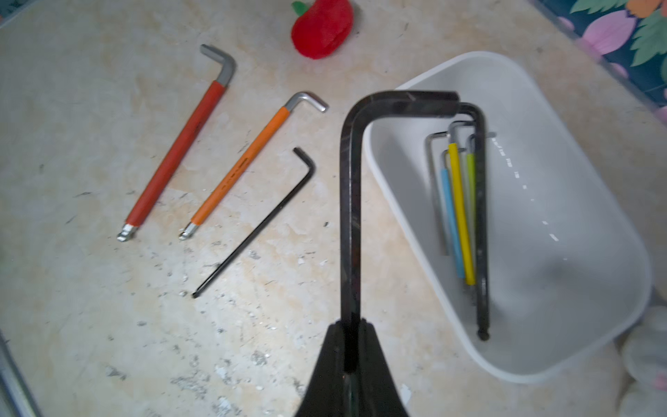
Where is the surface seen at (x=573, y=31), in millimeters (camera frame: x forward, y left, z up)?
(290, -290, 201)

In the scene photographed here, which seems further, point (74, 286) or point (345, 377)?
point (74, 286)

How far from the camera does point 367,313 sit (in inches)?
9.56

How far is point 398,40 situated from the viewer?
28.6 centimetres

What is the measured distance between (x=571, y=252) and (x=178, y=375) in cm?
41.4

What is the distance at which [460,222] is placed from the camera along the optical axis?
242 mm

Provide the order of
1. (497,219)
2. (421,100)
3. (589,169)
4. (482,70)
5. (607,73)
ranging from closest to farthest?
(421,100)
(589,169)
(482,70)
(497,219)
(607,73)

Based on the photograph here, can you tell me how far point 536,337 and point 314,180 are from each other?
243mm

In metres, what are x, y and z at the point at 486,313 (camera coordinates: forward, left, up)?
(0.226, -0.141, -0.098)

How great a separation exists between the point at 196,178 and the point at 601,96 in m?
0.48

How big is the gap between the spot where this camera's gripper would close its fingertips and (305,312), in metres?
0.16

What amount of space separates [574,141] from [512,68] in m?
0.08

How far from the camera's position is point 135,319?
24.9 cm

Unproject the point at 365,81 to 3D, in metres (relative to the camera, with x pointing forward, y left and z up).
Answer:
(0.279, -0.030, 0.136)

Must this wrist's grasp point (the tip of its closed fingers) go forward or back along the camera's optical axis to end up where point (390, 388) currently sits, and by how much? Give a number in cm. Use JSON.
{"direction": "back", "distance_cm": 3.2}

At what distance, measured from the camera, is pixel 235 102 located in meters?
0.28

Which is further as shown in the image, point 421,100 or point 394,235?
point 394,235

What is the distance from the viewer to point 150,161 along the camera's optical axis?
274 mm

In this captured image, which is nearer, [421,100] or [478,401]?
[421,100]

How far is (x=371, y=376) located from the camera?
66 millimetres

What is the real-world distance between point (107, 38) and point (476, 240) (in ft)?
1.63

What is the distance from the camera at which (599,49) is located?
0.930 ft

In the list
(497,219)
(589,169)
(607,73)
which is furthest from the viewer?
(607,73)

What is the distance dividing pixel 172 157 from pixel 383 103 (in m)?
0.28

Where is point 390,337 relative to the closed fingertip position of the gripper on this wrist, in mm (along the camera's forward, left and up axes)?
(144, -51, -76)

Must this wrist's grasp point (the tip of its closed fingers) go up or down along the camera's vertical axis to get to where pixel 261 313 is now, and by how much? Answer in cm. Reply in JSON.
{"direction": "down", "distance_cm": 5.6}

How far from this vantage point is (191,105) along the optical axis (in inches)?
11.12
